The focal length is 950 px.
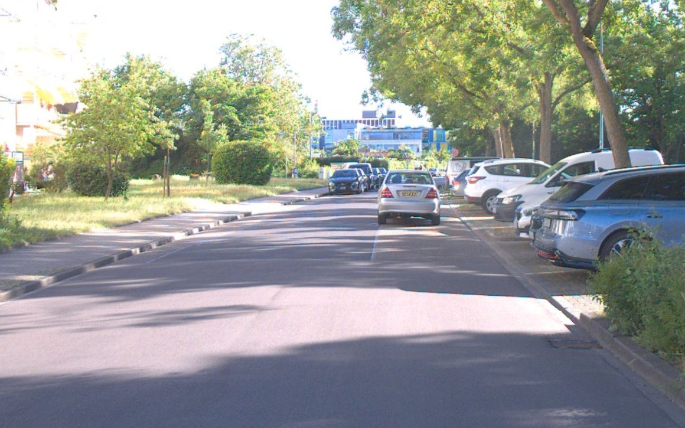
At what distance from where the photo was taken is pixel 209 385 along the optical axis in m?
7.05

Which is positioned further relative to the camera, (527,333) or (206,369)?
(527,333)

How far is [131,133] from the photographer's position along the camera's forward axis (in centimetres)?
3590

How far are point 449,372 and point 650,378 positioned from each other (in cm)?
163

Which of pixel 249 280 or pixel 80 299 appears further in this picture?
pixel 249 280

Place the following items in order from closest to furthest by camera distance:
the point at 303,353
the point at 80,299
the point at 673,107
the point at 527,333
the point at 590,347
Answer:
the point at 303,353 < the point at 590,347 < the point at 527,333 < the point at 80,299 < the point at 673,107

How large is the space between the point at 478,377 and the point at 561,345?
208 centimetres

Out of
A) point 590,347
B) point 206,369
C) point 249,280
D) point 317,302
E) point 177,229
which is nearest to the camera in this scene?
point 206,369

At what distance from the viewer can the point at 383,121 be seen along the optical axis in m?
56.3

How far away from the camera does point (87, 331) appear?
32.6ft

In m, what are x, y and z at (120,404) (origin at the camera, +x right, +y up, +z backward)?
(-1.48, -1.21, -6.52)

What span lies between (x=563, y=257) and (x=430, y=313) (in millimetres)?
3058

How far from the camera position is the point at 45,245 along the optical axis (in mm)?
19307

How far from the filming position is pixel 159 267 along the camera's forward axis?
16.5 m

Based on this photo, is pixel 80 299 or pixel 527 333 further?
pixel 80 299

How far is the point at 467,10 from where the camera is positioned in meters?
31.6

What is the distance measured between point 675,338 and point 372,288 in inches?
226

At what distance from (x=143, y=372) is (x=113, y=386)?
1.66 ft

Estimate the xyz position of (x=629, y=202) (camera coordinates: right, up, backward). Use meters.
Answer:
(3.98, 0.14, -13.06)

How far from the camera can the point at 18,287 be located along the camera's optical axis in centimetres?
1359

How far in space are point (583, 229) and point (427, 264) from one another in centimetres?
401

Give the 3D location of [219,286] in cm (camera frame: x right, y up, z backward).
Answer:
(-169, -95, -1333)

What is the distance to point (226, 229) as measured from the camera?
2683 cm
